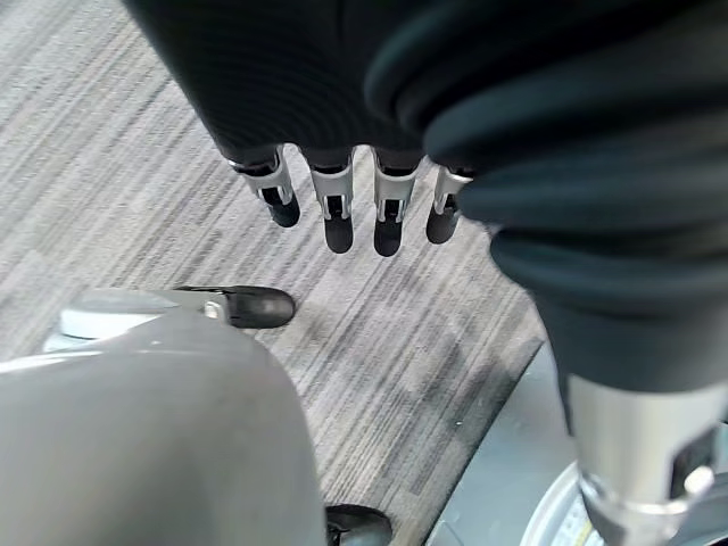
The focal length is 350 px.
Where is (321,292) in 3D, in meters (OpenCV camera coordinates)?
(-0.079, -0.002, 0.545)

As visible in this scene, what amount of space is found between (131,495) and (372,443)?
0.468 metres

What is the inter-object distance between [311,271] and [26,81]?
48.3 centimetres

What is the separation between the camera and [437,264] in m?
0.575

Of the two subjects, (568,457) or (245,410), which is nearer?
(245,410)

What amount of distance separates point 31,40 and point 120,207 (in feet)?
0.905

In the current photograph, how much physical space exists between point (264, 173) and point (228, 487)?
0.439ft

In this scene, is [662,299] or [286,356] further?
[286,356]

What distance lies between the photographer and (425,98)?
62 mm

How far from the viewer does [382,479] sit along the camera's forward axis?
1.818 ft

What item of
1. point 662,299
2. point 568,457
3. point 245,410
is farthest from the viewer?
point 568,457

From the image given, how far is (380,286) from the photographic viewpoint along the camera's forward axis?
1.837 ft

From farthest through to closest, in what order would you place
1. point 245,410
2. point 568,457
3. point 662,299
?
1. point 568,457
2. point 245,410
3. point 662,299

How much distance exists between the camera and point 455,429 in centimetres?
57.7

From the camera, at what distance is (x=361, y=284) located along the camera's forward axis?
0.555 metres

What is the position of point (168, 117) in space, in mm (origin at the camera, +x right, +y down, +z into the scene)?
(-301, -262, 526)

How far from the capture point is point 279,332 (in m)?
0.534

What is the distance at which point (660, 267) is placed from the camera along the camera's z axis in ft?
0.172

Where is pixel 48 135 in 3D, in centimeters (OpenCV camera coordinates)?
(-46.0, -22.6, 50.1)

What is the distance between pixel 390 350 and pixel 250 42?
1.704 feet

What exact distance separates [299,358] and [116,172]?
0.377 metres

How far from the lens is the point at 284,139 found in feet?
0.307
